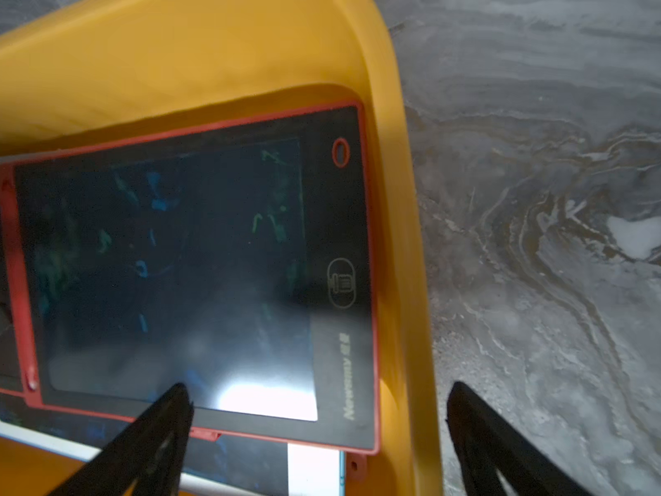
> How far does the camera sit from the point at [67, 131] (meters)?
0.165 m
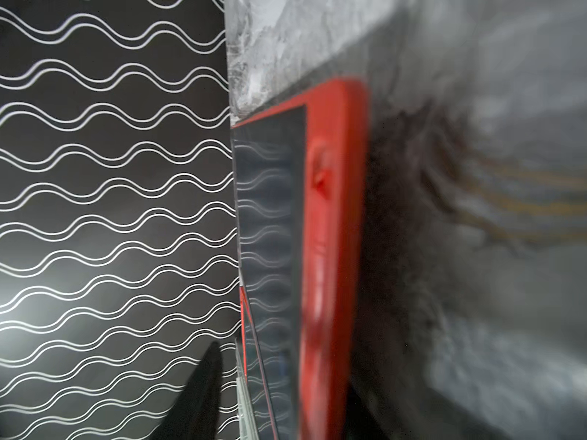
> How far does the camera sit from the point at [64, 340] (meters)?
0.322 m
